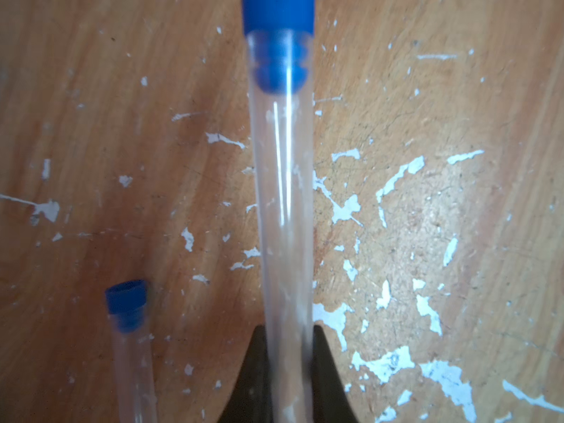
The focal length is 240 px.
Q1. Could you estimate how far the surface at [161, 105] is from the camera?
A1. about 125 mm

Q2. Depth of the surface at [418, 155] from the viewer?
A2. about 117 mm

Q3. Need depth of the surface at [443, 118] from the camera.
A3. about 116 mm

Q4. Report the point-to-point distance between the surface at [457, 35] and the surface at [161, 105].
A4. about 156 mm

